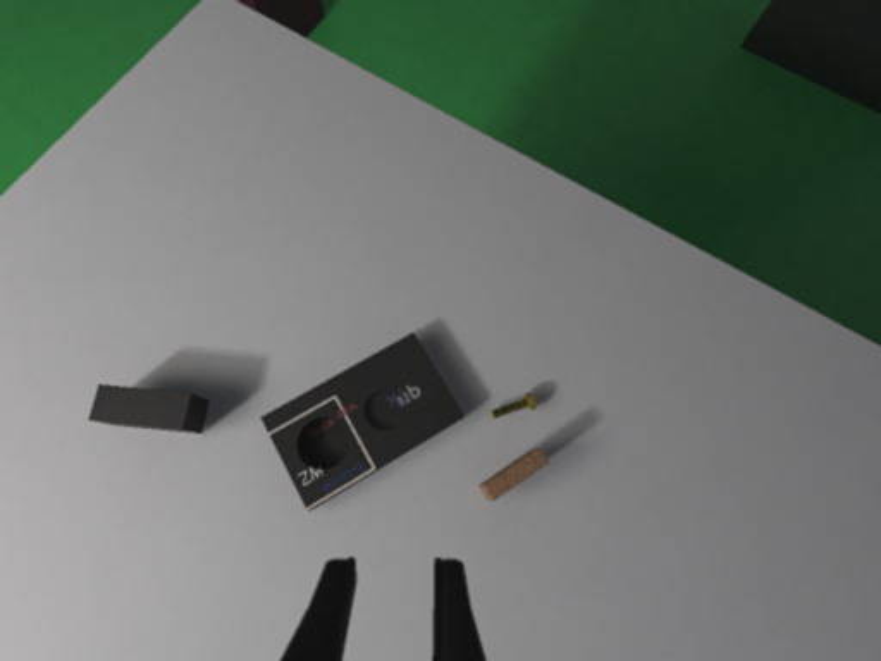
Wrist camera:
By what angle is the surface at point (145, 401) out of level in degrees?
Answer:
0
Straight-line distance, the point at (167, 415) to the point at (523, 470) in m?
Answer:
0.278
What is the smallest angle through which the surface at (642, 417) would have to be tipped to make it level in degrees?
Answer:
0
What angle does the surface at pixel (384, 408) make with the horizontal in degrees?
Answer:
0
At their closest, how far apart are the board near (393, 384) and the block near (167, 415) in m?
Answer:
0.051
